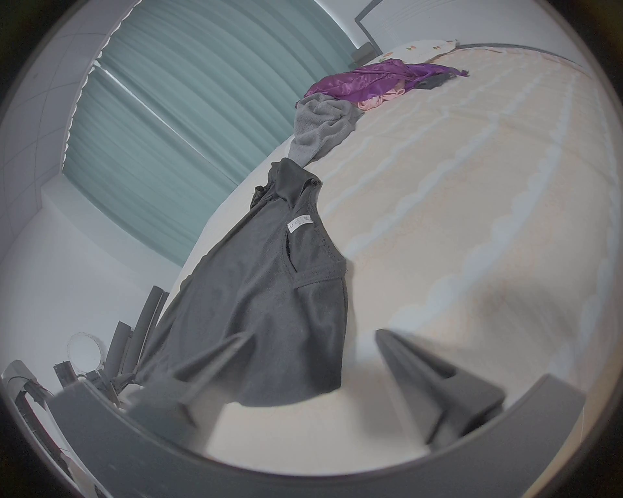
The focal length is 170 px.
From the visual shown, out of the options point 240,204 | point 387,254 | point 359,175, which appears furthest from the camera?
point 240,204

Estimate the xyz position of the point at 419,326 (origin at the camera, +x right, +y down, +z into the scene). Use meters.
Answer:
(0.061, 0.044, 0.079)

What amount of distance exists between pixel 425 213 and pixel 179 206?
218.9 centimetres

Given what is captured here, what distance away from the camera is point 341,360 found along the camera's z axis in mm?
92

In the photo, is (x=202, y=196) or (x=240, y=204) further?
(x=202, y=196)

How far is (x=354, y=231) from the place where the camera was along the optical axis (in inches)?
6.07

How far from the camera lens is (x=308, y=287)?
13.4cm

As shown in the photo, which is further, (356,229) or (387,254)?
(356,229)

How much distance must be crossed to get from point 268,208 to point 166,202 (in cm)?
199.5

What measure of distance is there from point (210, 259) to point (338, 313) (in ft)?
1.44

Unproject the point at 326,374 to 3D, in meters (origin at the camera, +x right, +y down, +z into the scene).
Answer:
(0.009, 0.077, 0.089)

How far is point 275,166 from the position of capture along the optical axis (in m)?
0.35

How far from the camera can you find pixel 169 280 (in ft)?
6.32

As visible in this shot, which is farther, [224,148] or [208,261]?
[224,148]

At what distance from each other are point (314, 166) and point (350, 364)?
1.071 feet

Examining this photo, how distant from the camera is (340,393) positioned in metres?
0.08

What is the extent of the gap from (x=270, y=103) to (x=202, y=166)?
854 mm

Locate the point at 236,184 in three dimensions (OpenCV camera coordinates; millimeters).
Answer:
(-751, -651, 1540)

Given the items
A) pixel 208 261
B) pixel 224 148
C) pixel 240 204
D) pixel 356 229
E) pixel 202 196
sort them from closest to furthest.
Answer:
pixel 356 229
pixel 208 261
pixel 240 204
pixel 224 148
pixel 202 196

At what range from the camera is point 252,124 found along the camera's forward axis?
1.20 metres

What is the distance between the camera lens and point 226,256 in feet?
1.12

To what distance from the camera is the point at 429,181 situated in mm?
125

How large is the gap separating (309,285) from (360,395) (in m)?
0.09
